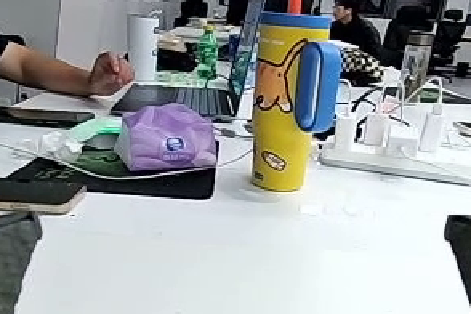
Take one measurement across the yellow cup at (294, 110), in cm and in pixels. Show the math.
Actual size ≈ 20.6 cm
Edges: (288, 190), (302, 16)
Apparent size = sqrt((302 - 288)^2 + (190 - 16)^2) = 175 px
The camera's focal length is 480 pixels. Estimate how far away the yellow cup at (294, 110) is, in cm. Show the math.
Distance = focal length * actual size / apparent size = 480 * 20.6 / 175 = 56.5 cm
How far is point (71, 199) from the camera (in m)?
0.511
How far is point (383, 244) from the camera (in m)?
0.484
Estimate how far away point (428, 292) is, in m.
0.400
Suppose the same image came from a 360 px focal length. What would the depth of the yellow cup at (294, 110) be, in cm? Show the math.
Distance = focal length * actual size / apparent size = 360 * 20.6 / 175 = 42.4 cm
